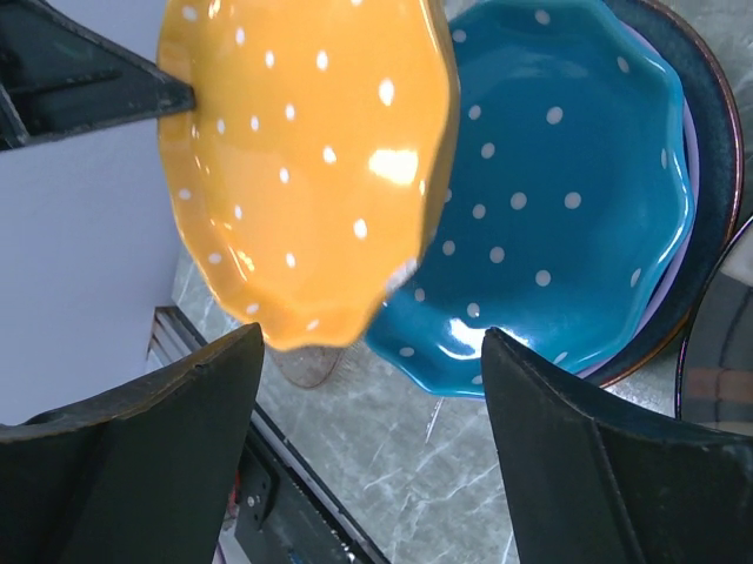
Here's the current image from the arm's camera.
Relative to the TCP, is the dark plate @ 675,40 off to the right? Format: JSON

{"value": true}

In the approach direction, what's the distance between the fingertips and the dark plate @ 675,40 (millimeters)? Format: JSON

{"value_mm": 109}

